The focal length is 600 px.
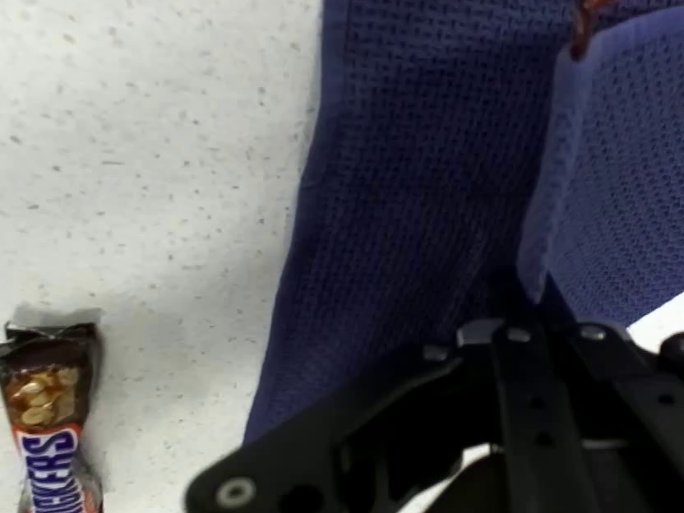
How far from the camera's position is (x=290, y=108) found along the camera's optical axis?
0.188 metres

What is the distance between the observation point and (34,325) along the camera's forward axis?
8.95 inches

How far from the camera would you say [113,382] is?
253mm

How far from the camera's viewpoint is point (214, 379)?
263 millimetres

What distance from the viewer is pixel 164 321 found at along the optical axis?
0.237 metres

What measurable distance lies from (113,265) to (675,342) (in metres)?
0.176

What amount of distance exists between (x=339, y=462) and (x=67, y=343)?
6.18 inches

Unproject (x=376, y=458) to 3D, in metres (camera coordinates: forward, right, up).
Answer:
(0.108, 0.006, -0.036)

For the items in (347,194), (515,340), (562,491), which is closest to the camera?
(562,491)

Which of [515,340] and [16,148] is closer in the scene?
[515,340]

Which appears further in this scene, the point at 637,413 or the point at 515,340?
the point at 515,340

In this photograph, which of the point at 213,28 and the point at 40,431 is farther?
the point at 40,431

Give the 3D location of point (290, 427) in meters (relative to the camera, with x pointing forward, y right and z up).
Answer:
(0.103, -0.008, -0.029)

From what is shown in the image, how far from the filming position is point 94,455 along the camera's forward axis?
282mm

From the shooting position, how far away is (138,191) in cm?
19.9

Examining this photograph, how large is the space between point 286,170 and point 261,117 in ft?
0.068

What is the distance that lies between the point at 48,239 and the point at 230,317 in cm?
6.9

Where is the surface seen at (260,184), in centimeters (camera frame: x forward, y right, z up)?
(20.4, -2.7, 2.4)

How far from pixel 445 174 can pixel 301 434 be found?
12.4cm

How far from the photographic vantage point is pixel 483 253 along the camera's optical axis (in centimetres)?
22.4

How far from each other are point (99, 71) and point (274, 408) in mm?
159

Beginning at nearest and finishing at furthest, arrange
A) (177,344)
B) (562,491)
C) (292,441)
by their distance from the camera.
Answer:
(562,491) < (292,441) < (177,344)

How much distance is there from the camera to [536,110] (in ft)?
0.618
